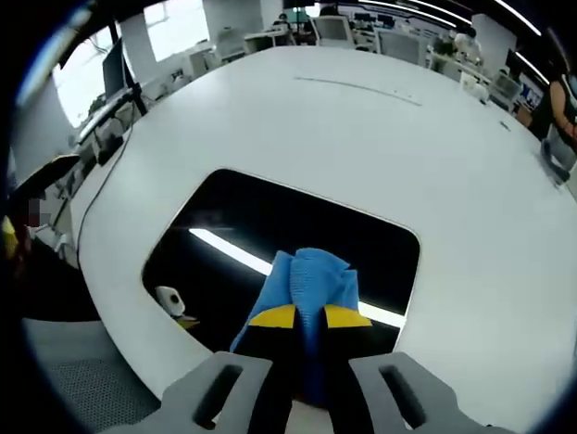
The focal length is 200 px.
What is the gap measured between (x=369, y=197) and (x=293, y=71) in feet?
1.491

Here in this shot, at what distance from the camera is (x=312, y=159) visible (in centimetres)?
21.1

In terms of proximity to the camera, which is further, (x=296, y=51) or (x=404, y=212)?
(x=296, y=51)

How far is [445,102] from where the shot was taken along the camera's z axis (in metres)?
0.309

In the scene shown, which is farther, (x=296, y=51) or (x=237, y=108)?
(x=296, y=51)

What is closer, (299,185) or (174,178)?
(299,185)

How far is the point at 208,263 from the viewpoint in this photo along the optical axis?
0.153m

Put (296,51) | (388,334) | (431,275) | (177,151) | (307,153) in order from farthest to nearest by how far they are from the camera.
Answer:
1. (296,51)
2. (177,151)
3. (307,153)
4. (431,275)
5. (388,334)

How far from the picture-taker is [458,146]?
212 millimetres

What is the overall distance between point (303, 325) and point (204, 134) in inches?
11.87

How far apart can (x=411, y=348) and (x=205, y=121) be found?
424 millimetres

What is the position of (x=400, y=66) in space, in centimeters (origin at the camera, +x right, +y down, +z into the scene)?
(41.9, -59.0, 49.2)

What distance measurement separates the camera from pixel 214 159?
235 millimetres

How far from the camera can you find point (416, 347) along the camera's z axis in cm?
9.9

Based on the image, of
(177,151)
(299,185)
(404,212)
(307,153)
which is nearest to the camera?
(404,212)

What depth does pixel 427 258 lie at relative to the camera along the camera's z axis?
135 millimetres

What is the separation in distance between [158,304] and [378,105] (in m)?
0.418

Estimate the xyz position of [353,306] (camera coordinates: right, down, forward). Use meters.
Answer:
(0.042, 0.059, 0.114)

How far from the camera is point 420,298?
4.69 inches

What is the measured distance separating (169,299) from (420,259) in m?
0.218

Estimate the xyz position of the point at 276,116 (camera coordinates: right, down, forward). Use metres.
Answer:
(-0.021, -0.156, 0.276)

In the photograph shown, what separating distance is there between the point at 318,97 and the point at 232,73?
403mm

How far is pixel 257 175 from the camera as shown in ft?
0.678
